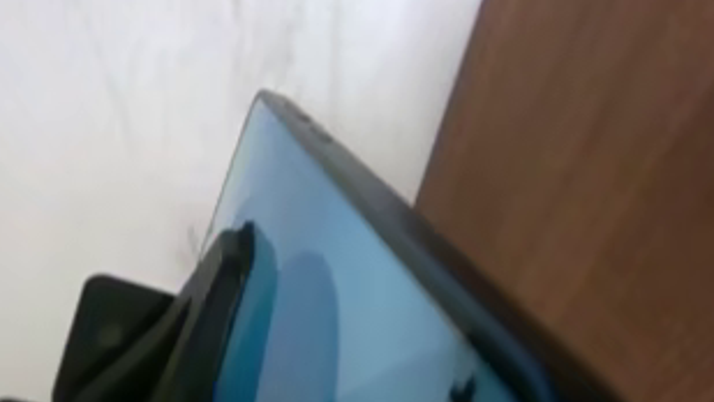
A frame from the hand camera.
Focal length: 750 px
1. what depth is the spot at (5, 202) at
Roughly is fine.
Depth: 418 mm.
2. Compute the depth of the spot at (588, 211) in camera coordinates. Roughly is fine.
Looks like 416 mm.
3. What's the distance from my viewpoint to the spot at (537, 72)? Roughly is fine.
About 432 mm.
